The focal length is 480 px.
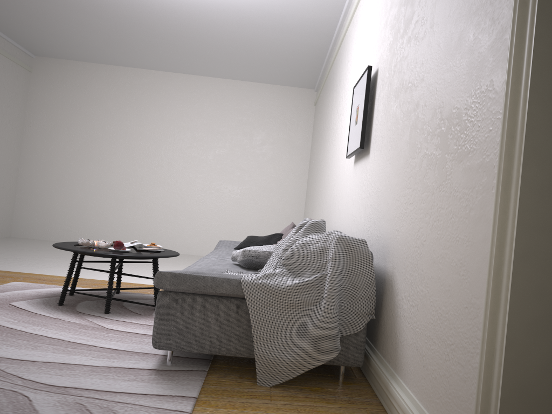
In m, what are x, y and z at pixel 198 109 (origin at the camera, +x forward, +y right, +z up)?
(8.58, -1.73, 1.77)

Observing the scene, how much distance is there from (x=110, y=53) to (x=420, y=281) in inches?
292

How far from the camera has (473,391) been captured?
54.1 inches

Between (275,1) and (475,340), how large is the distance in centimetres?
481

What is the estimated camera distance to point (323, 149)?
6426mm

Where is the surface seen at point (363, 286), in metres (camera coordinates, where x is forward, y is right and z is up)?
(2.41, 0.35, -0.40)

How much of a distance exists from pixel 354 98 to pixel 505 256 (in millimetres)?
2678

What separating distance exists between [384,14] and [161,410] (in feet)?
9.08

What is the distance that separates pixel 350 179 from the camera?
12.9 feet

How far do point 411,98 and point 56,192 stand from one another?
25.4 ft

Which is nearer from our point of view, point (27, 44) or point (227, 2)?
point (227, 2)

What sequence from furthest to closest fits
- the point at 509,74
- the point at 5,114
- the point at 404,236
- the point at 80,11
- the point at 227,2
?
the point at 5,114
the point at 80,11
the point at 227,2
the point at 404,236
the point at 509,74

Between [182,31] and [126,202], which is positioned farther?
[126,202]

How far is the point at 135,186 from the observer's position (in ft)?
27.9

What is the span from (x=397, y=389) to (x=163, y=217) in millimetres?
7099

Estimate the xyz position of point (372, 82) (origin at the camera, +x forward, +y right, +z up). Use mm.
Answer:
(3409, 554, 895)

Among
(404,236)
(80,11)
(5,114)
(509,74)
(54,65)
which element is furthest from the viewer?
(54,65)

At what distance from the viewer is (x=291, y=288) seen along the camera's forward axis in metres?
2.34

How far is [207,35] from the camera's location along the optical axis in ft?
21.5

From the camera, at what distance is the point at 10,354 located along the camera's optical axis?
2.34 meters

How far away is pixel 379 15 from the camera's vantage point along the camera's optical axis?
3433mm

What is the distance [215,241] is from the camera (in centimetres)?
856

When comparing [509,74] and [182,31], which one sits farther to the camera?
[182,31]
